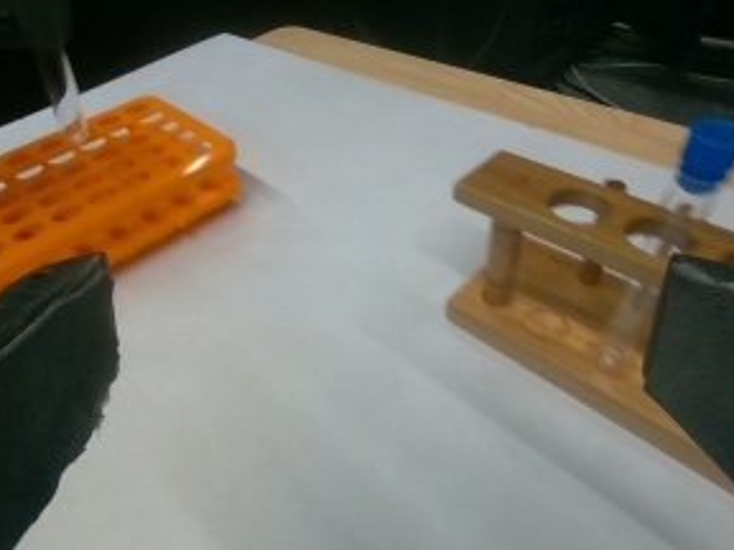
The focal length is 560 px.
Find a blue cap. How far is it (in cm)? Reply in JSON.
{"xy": [719, 136], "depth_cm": 16.5}
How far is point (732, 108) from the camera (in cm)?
157.4
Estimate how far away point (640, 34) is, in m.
1.74
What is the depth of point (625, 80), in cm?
176.6
